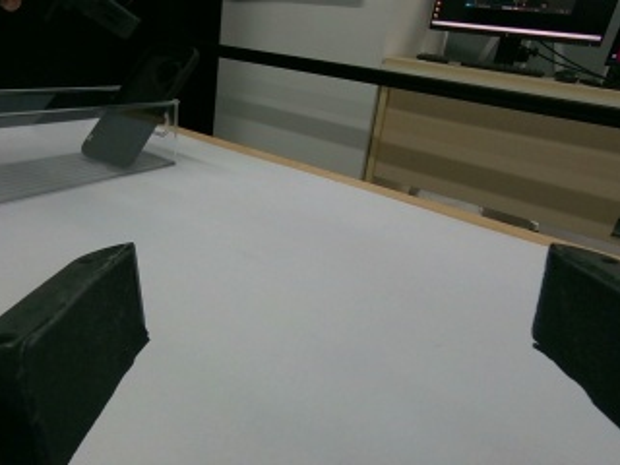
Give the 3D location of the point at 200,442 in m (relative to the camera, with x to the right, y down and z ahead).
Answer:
(-0.045, 0.086, 0.171)

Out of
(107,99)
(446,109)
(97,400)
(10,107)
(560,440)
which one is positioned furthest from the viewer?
(446,109)

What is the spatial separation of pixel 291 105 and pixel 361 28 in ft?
1.28

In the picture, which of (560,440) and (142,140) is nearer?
(560,440)

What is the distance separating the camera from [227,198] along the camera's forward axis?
0.42m

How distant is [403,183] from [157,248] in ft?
4.45

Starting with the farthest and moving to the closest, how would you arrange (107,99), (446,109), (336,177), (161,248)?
(446,109) > (336,177) > (107,99) > (161,248)

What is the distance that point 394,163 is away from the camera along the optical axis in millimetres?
1564

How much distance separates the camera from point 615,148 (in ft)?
3.96

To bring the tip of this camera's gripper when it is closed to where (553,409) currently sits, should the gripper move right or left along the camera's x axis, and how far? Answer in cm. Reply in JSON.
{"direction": "right", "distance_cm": 11.7}

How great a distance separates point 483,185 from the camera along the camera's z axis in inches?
56.27

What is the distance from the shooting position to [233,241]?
33.7cm

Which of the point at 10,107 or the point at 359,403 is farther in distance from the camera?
the point at 10,107

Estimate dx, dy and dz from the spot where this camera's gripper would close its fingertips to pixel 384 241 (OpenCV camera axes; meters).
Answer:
(0.059, 0.001, 0.261)

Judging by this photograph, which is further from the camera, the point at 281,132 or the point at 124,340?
the point at 281,132

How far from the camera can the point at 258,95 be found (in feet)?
5.66

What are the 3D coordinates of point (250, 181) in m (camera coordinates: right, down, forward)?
(-0.067, -0.058, 0.477)

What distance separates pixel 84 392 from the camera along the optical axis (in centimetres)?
6.9

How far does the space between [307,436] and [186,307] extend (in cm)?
11.1

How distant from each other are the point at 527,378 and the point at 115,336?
0.23 metres

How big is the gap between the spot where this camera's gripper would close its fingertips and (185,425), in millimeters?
116

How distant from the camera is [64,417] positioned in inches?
2.51

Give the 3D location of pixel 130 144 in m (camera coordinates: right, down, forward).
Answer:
(-0.188, -0.092, 0.435)

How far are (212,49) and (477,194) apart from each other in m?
1.02

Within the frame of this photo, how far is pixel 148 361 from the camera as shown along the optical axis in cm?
20.8

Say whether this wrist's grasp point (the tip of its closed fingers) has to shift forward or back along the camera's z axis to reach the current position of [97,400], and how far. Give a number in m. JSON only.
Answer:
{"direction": "back", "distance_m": 0.039}

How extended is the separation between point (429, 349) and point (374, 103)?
1370 mm
